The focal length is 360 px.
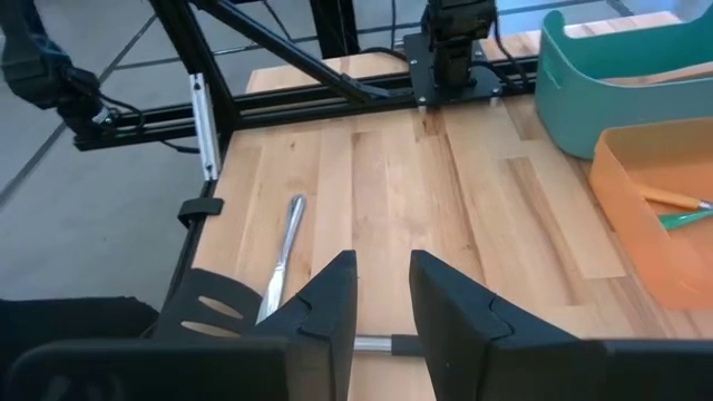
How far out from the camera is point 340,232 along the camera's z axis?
0.43 m

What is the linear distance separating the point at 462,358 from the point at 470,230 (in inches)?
14.12

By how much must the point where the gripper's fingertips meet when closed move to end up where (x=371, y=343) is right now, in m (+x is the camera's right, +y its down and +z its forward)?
(0.006, 0.112, 0.222)

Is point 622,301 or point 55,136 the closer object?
point 622,301

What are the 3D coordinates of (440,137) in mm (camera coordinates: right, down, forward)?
(123, -92, 513)

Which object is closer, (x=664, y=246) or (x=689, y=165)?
(x=664, y=246)

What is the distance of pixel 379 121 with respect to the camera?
555mm

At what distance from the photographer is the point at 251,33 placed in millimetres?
472

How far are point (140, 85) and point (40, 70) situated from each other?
236.7 centimetres

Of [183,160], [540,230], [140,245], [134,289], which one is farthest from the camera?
[183,160]

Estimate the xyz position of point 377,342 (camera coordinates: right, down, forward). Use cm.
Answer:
(2.1, 12.9, 33.1)

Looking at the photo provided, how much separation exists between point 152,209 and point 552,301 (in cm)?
174.9

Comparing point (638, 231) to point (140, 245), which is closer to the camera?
point (638, 231)

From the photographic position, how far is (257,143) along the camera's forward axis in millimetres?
565

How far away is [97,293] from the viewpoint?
1.42 meters

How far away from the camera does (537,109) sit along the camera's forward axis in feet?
1.66

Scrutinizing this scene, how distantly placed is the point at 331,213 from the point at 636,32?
0.47 metres

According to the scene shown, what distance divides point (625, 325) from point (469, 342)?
0.35 meters

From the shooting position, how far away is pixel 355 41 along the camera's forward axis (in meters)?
1.05

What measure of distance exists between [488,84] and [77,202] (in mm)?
2032

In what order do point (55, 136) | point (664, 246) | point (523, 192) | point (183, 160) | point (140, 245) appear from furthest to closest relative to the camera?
1. point (55, 136)
2. point (183, 160)
3. point (140, 245)
4. point (523, 192)
5. point (664, 246)

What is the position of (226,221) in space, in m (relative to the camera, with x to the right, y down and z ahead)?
(-0.167, 0.025, 0.474)

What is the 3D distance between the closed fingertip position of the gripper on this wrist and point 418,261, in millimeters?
13

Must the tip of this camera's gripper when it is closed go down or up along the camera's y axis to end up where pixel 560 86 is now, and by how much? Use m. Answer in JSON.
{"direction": "up", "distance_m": 0.152}

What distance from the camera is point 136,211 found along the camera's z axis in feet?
5.54

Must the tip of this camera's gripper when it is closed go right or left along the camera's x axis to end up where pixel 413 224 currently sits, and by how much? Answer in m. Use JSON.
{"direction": "right", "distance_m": 0.060}

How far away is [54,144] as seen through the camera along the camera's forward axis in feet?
7.11
